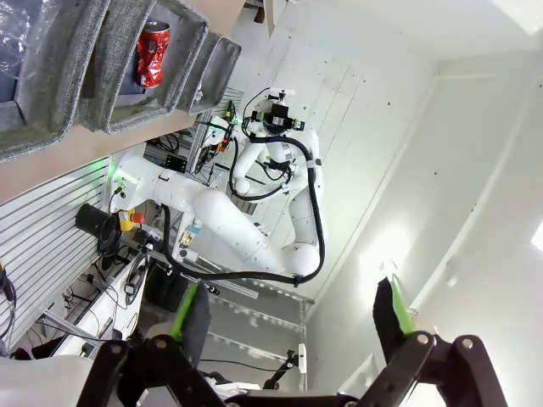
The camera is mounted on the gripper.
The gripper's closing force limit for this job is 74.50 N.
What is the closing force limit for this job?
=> The closing force limit is 74.50 N.
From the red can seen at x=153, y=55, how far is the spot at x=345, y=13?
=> approx. 11.5 ft
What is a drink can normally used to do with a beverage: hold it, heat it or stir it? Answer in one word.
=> Hold
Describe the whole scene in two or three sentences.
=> The view is tilted, with a white robot arm carrying a thick black cable in the middle of a white-walled room. Grey fabric-like bins sit at the upper left. Black gripper fingers with green parts reach in from the bottom edge.
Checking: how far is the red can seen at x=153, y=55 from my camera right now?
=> approx. 1.6 ft
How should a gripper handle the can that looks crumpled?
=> Grip it gently around its sides.
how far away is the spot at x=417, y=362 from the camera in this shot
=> approx. 0.3 ft
